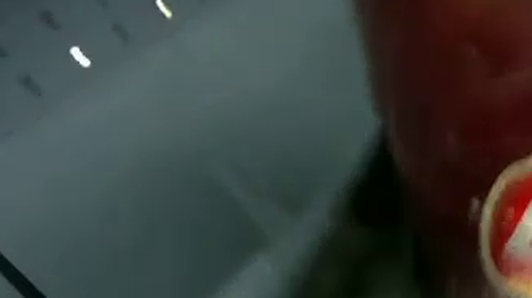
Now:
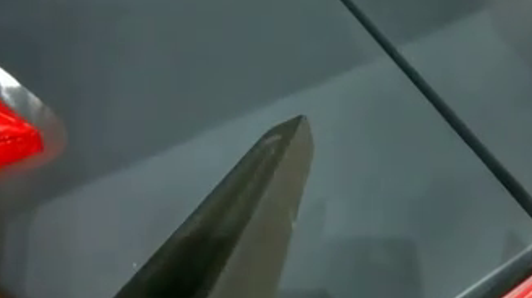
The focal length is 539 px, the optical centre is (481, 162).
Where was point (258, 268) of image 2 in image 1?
on the gripper
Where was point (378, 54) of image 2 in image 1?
out of view
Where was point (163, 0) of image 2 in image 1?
out of view
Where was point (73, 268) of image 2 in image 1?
out of view
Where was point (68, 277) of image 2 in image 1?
out of view
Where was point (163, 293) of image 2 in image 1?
on the gripper
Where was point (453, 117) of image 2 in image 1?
out of view
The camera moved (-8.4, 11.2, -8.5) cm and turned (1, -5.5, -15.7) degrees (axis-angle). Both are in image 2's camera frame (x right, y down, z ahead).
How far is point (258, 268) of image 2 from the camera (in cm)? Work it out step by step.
Match in image 1: it moves with the camera, so can't triangulate
Depth ~ 9.5 cm
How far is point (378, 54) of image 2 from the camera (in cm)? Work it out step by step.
Match in image 1: out of view, so can't triangulate
Depth ~ 29.2 cm
